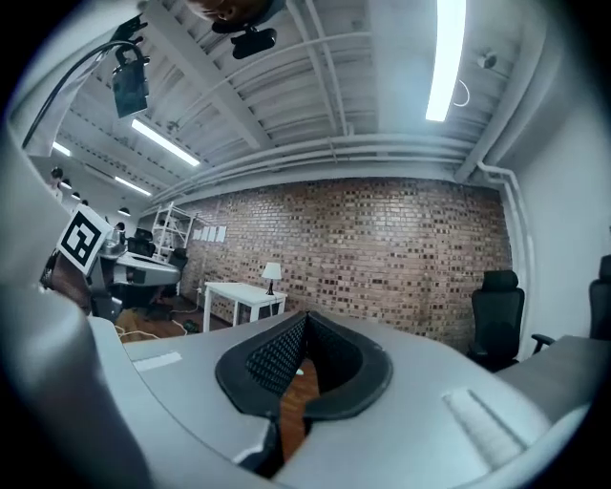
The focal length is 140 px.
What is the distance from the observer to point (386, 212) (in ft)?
5.13

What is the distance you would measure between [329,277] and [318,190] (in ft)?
3.82

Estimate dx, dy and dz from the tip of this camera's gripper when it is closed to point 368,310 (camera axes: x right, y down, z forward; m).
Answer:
(0.656, 0.687, 1.279)

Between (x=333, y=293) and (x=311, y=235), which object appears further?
(x=311, y=235)

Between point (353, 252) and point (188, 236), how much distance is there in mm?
3450

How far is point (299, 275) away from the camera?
1727 millimetres

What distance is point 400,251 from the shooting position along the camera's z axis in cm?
141.9

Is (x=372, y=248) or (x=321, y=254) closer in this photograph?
(x=372, y=248)

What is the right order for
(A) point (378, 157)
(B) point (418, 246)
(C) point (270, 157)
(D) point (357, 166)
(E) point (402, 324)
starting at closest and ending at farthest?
(E) point (402, 324), (B) point (418, 246), (A) point (378, 157), (D) point (357, 166), (C) point (270, 157)

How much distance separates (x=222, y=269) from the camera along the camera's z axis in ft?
7.10

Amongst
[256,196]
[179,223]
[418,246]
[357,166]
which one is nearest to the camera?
[418,246]

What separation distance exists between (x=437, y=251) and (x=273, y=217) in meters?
2.14

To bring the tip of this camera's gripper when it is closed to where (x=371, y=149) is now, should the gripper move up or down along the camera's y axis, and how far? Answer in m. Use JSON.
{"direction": "up", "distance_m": 1.117}

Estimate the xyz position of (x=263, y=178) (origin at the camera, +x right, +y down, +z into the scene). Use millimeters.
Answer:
(-776, -1093, 2306)

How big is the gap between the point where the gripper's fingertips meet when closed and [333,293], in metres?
1.57

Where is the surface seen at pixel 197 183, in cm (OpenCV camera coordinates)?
(-244.6, -127.4, 259.7)

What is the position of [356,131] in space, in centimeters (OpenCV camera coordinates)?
(65.3, -148.8, 161.5)

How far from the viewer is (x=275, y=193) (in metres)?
2.16

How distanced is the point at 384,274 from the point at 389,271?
0.229 ft

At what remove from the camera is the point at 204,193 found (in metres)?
2.89

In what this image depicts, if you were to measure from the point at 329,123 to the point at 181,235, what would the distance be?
11.981 feet

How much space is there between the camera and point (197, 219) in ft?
9.16

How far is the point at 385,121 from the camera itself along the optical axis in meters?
1.16

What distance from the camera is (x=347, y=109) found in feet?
4.39

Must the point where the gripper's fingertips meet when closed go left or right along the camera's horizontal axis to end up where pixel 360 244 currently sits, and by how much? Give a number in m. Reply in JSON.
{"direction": "right", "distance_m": 0.600}

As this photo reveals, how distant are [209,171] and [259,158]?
104.2 cm

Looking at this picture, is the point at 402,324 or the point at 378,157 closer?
the point at 402,324
